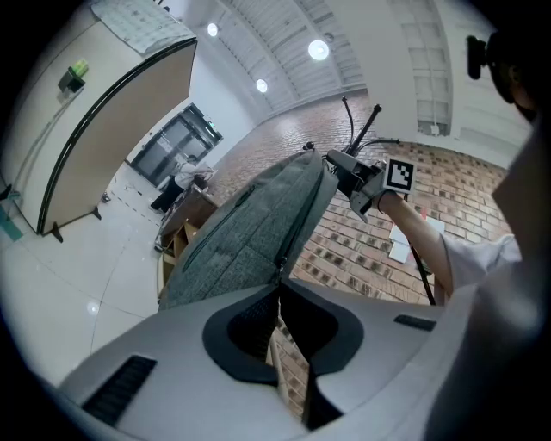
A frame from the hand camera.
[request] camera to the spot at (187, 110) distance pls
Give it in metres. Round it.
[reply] 3.0
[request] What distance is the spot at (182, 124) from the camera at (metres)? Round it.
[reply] 3.1
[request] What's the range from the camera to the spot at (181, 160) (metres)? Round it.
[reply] 3.4
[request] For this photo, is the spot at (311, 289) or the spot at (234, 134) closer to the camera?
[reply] spot at (311, 289)
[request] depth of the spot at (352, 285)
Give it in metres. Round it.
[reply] 0.5
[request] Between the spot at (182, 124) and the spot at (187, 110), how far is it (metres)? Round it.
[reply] 0.5
